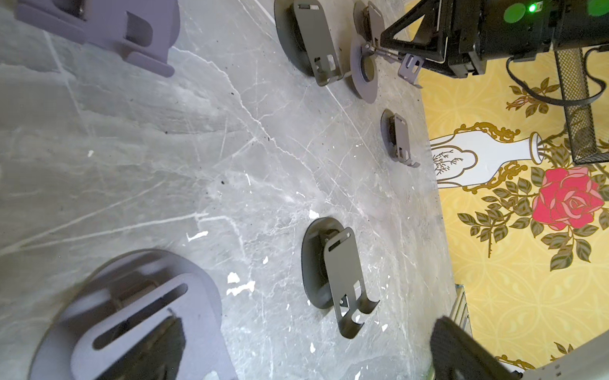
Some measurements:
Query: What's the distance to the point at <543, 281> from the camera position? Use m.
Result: Approximately 0.588 m.
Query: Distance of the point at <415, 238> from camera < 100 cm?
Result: Yes.
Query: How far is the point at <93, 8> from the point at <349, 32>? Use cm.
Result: Straight line: 33.1 cm.
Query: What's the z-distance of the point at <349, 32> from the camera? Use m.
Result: Somewhere near 0.373 m.
